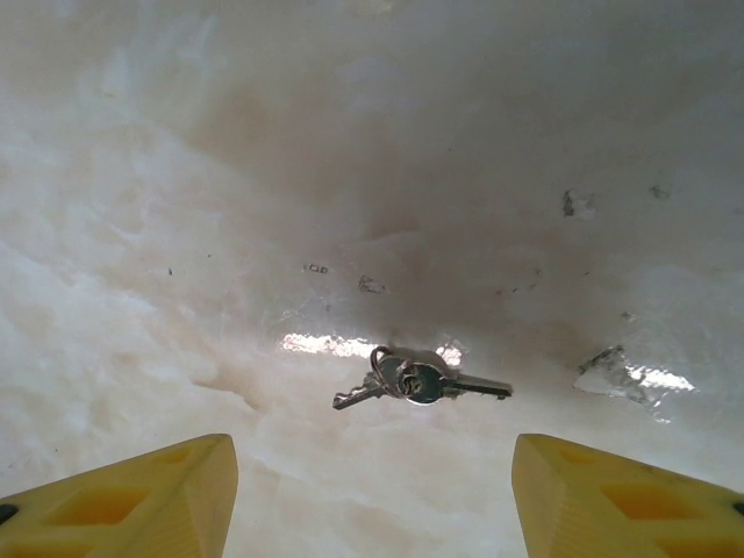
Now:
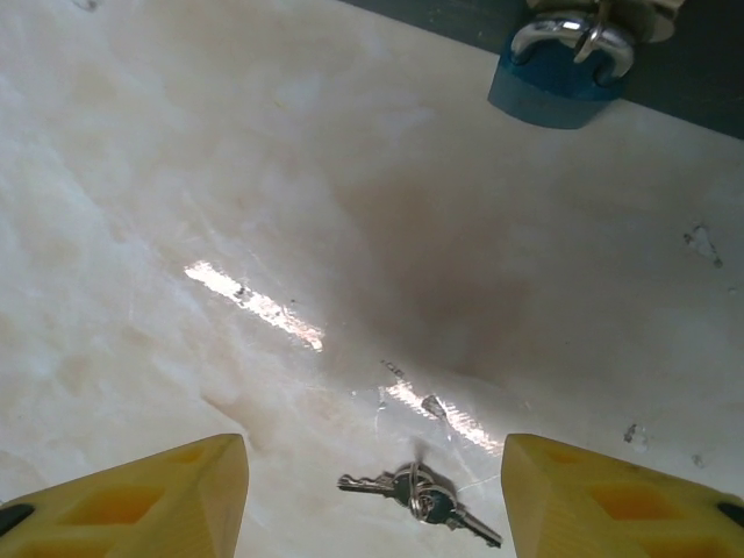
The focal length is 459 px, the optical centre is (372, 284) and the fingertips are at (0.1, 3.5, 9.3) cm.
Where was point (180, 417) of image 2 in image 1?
[187, 410]
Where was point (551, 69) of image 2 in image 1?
out of view
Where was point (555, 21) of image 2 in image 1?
out of view
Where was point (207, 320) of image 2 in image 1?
[161, 312]
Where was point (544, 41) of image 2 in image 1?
out of view
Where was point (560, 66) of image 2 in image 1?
out of view
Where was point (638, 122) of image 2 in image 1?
out of view
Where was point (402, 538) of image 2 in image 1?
[421, 433]
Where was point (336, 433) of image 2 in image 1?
[307, 358]
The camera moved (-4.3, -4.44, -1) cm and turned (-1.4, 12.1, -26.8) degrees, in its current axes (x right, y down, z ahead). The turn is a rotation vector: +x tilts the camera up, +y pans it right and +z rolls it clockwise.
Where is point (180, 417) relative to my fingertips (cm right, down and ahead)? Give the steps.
Match in image 1: (187, 410)
Lens distortion: small
With the camera's turn undone = (187, 410) rotated by (1.4, -12.1, 26.8) degrees = (25, 281)
Disparity in x = 25 − 180 = -155 px
Pixels from centre = 25 − 372 = -347 px
Depth = (focal length × move right − pixels from centre × move ahead) / disparity = (459 × (-4.3) − (-347) × (-1)) / (-155) = (-1973.7 − 347) / (-155) = -2320.7 / (-155) = 15.0 cm
Right of the camera = (x − centre x) × depth / focal length = (180 − 372) × 15.0 / 459 = -6.3 cm
Down from the camera = (y − centre y) × depth / focal length = (417 − 284) × 15.0 / 459 = 4.3 cm
From the fingertips = (right, down, depth) − fingertips = (-6.3, 4.3, 15.0) − (0.1, 3.5, 9.3) = (-6.4, 0.8, 5.7) cm
Would the fingertips close on that exact spot? no
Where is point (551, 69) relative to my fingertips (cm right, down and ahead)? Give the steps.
Match in image 1: out of view, so can't triangulate
Depth by eye ≈ 8.8 cm
Right of the camera = (x − centre x) × depth / focal length = (551 − 372) × 8.8 / 459 = 3.4 cm
Down from the camera = (y − centre y) × depth / focal length = (69 − 284) × 8.8 / 459 = -4.1 cm
From the fingertips = (right, down, depth) − fingertips = (3.4, -4.1, 8.8) − (0.1, 3.5, 9.3) = (3.3, -7.6, -0.5) cm
Would the fingertips close on that exact spot? no
